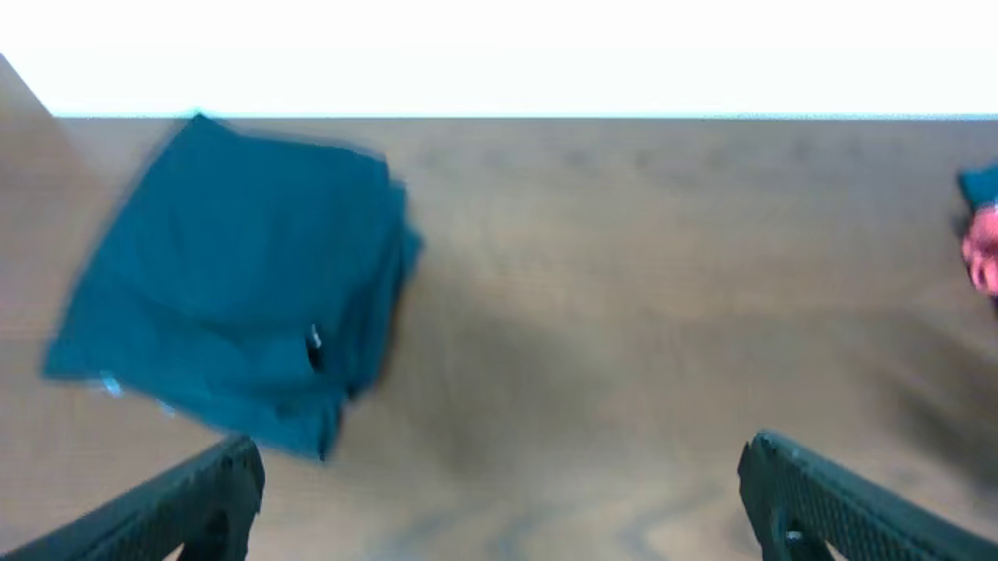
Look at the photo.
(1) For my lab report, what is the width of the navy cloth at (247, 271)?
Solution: about 258 mm
